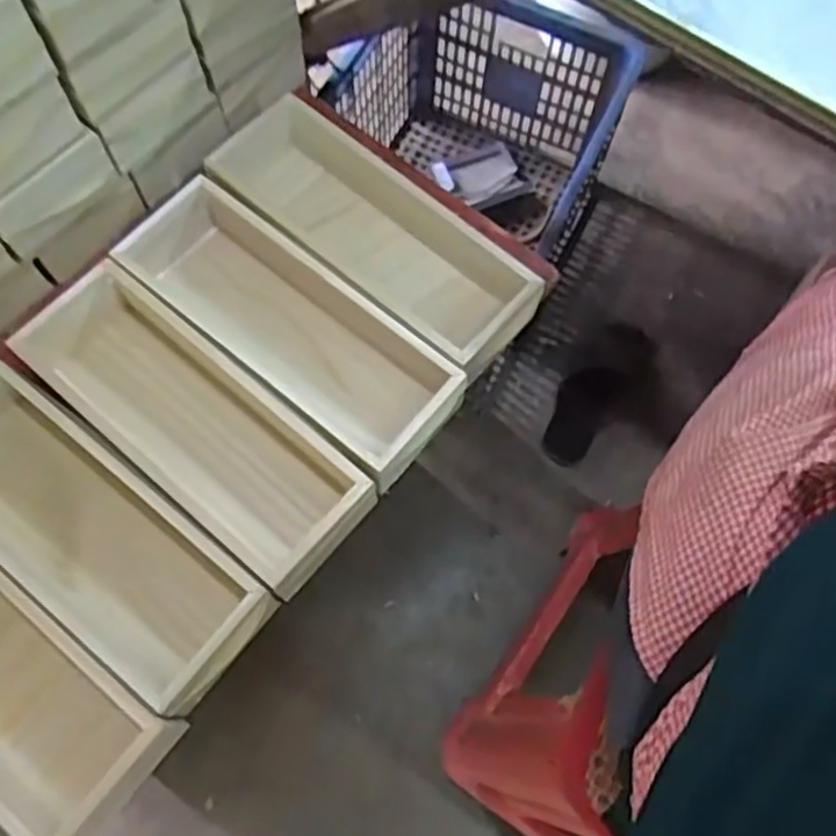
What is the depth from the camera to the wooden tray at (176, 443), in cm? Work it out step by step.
Edges: (61, 295), (336, 549)
Actual size parallel to the image plane ≈ 28.7 cm
Apparent size = √((336 - 61)² + (549 - 295)²) = 374 px
Focal length ≈ 790 px
Distance = focal length × actual size / apparent size = 790 × 28.7 / 374 = 60.6 cm
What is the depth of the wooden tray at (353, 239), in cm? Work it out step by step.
Edges: (245, 125), (515, 336)
Actual size parallel to the image plane ≈ 29.2 cm
Apparent size = √((515 - 245)² + (336 - 125)²) = 343 px
Distance = focal length × actual size / apparent size = 790 × 29.2 / 343 = 67.3 cm
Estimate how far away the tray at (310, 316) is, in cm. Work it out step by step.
Edges: (157, 208), (426, 445)
Actual size parallel to the image plane ≈ 28.9 cm
Apparent size = √((426 - 157)² + (445 - 208)²) = 359 px
Distance = focal length × actual size / apparent size = 790 × 28.9 / 359 = 63.6 cm
